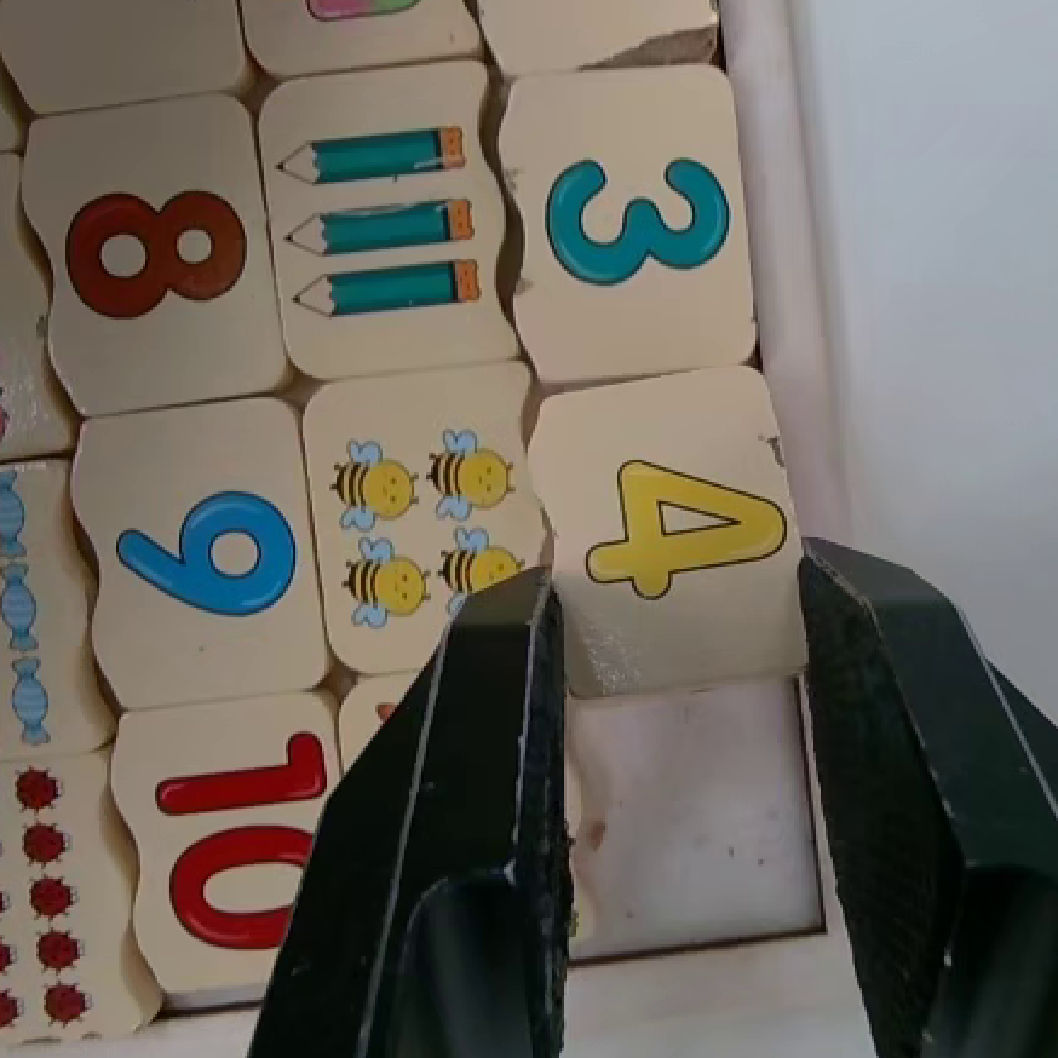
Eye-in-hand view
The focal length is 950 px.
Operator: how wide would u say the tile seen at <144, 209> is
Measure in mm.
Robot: around 25 millimeters
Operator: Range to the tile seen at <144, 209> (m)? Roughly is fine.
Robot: around 0.11 meters
